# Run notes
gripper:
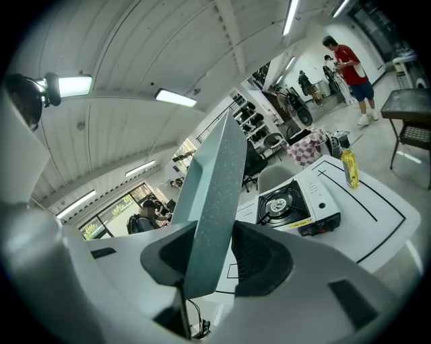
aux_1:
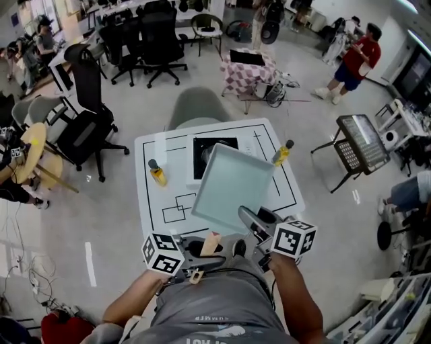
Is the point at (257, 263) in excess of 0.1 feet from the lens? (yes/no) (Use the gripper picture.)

Yes

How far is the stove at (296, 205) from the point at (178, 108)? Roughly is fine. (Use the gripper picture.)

10 feet

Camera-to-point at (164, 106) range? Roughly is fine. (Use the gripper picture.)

6 feet

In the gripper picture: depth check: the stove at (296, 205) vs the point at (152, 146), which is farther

The point at (152, 146)

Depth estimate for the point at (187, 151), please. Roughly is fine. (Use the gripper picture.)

15 feet

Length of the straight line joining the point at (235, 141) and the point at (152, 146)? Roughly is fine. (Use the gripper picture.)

12 feet

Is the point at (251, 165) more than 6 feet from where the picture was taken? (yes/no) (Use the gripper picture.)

Yes

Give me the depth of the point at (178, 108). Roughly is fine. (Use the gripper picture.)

8 feet

